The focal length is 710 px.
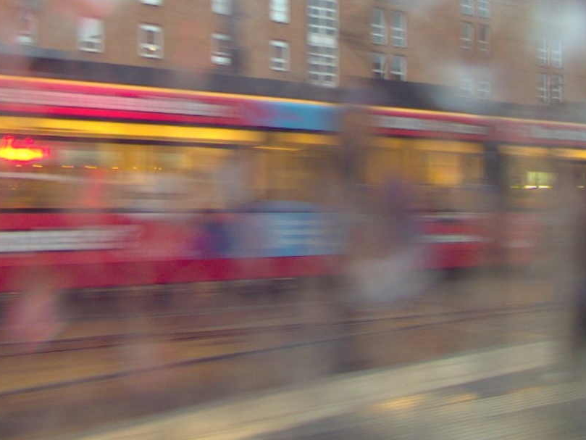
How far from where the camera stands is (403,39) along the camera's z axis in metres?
47.4

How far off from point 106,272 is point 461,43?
45.1 m

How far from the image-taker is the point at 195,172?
10322 mm

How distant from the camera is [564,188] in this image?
19.8ft

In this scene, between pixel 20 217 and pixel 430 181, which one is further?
pixel 430 181

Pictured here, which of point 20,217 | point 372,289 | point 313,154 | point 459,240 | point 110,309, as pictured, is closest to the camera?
point 20,217

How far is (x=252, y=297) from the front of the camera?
10.9 meters

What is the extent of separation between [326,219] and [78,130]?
429 centimetres

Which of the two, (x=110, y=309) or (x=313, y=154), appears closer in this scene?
(x=110, y=309)

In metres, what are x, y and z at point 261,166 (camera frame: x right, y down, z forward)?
(-0.50, -0.80, 10.99)

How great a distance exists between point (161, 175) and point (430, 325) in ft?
18.6

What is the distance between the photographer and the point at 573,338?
6.04 metres

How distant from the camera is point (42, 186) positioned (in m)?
9.13

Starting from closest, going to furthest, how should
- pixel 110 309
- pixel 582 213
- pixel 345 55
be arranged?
pixel 582 213 → pixel 110 309 → pixel 345 55

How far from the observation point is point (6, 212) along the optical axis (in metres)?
8.78

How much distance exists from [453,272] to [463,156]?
2050 mm

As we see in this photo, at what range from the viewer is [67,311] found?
9220 millimetres

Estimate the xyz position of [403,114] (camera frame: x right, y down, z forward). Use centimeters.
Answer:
(187, -175, 1260)

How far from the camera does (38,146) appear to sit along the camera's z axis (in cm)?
903

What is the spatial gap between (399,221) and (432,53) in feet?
126

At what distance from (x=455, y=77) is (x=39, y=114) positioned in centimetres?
4405

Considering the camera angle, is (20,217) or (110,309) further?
(110,309)

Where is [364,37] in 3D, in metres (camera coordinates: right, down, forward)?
(4.41, -11.07, 45.39)
